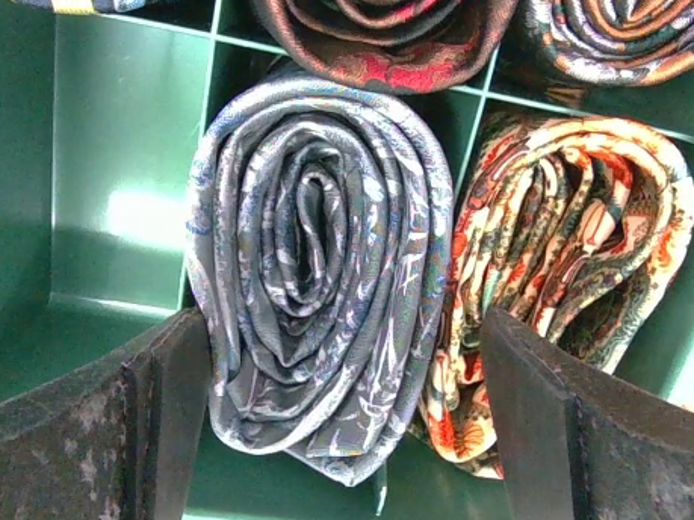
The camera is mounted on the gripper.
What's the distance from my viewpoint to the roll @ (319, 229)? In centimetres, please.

15.2 centimetres

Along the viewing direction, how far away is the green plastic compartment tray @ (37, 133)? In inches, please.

7.0 inches

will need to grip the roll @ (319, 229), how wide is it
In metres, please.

0.059 metres

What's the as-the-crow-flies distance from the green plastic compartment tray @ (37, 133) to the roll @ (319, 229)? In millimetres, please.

97 millimetres

